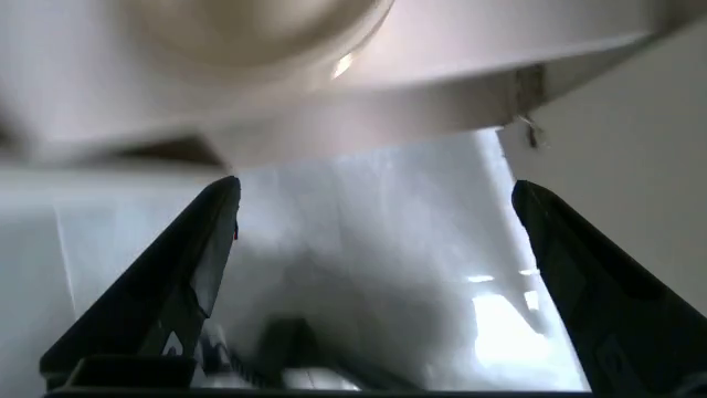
Looking at this photo, what's the depth of the point at 287,248?
~66.9 cm
depth from camera for the point at 225,359
~46.6 cm
How far back from the lens is the point at 328,180?
~65.6 cm
If you measured from the camera, would the point at 236,158 or the point at 139,218 be closer?
the point at 236,158
Find the distance between the point at 225,359 and the point at 582,85.
~49.2 cm
